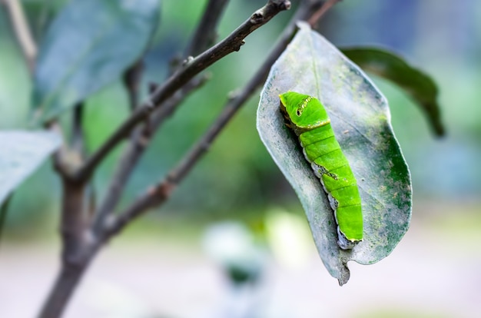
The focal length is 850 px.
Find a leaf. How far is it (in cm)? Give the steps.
Location: (354, 141)
Opposite edges: (301, 24), (379, 259)
Apparent size = √((379 - 301)² + (259 - 24)²) = 248 px
Real size ≈ 6.0 cm
Depth = focal length · real size / apparent size = 850 · 6.0 / 248 = 20.6 cm
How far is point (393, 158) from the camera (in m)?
0.21
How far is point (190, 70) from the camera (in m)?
0.20
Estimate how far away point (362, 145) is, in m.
0.21
